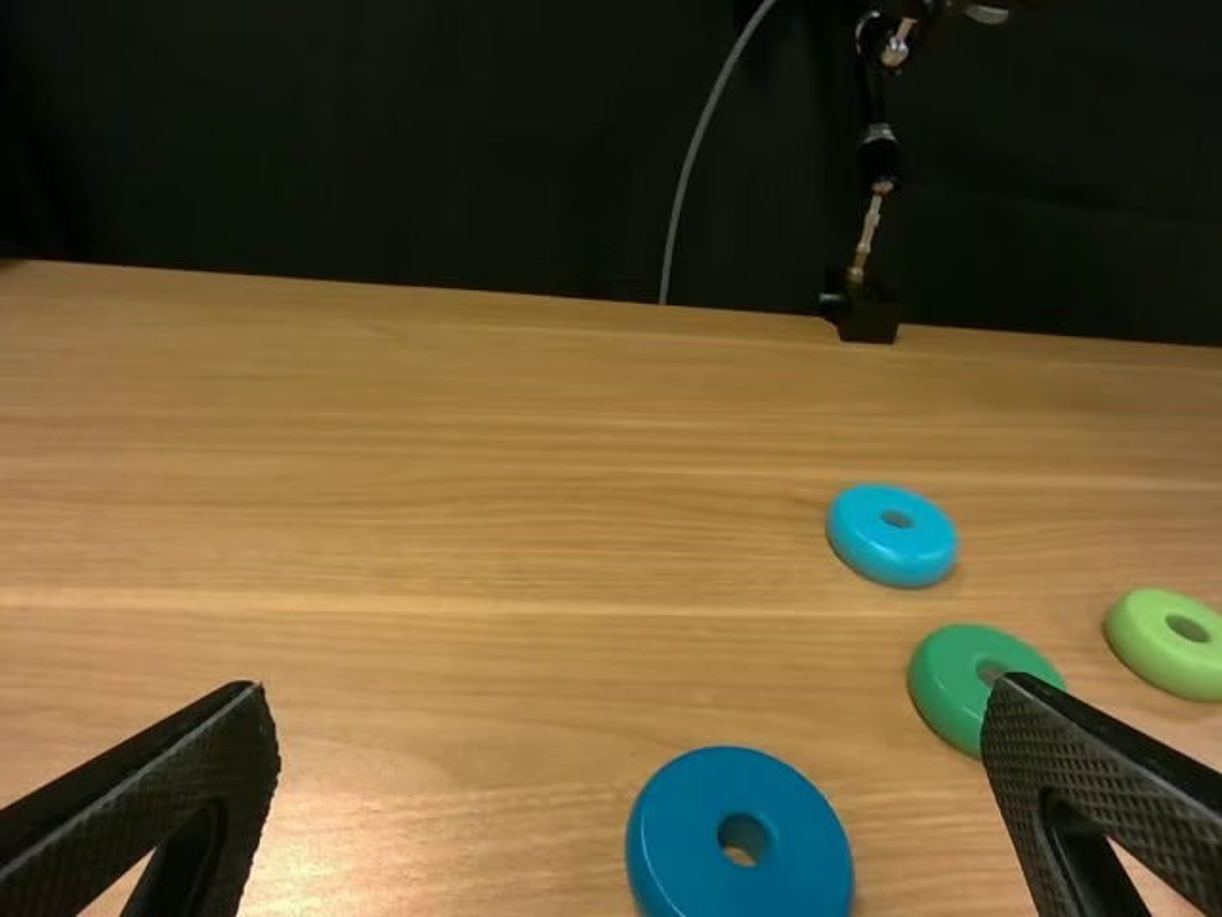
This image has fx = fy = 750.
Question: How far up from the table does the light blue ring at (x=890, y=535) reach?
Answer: Its top is 0.021 meters up.

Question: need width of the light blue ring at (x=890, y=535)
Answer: Close to 0.059 meters.

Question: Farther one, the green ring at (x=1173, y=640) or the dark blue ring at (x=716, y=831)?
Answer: That would be the green ring.

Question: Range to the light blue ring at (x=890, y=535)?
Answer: It's about 0.347 meters away.

